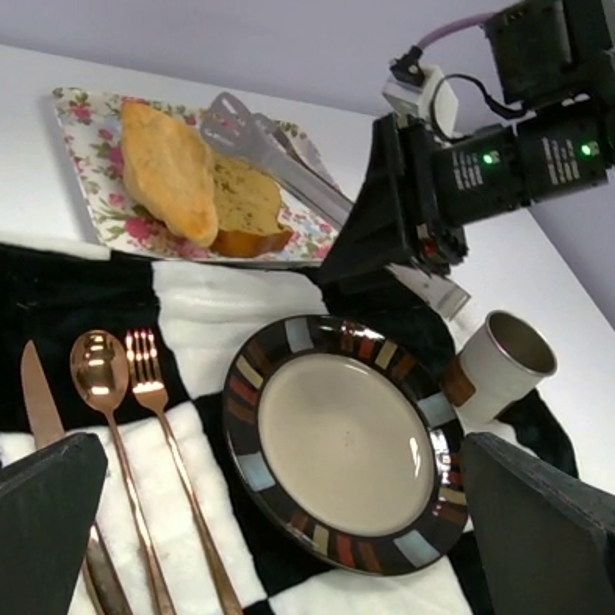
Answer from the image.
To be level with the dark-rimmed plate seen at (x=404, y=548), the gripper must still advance 10.2 cm.
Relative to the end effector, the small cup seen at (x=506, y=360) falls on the right.
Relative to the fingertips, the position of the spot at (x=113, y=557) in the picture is lower.
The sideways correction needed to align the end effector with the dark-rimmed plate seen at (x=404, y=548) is 8.0 cm to the right.
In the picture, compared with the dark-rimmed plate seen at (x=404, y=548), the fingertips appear higher.
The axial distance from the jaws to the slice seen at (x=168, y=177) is 37.4 cm.
